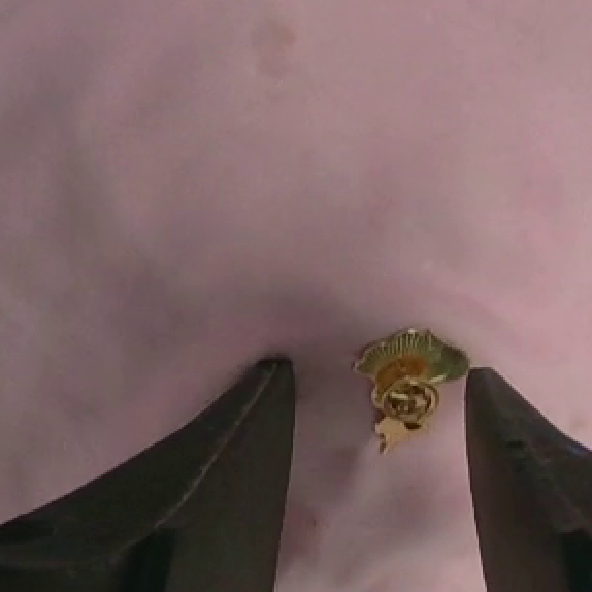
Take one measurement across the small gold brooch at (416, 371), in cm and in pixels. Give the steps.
Physical size ≈ 1.9 cm
Opposite edges: (373, 401), (454, 347)
Size in pixels = √((454 - 373)² + (401 - 347)²) = 97 px
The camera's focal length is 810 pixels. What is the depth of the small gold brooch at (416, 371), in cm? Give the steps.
Depth = focal length × physical size / size in pixels = 810 × 1.9 / 97 = 15.9 cm
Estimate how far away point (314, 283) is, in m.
0.14
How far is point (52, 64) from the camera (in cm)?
11.5
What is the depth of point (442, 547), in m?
0.18
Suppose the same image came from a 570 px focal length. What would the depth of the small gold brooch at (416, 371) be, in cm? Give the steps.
Depth = focal length × physical size / size in pixels = 570 × 1.9 / 97 = 11.2 cm
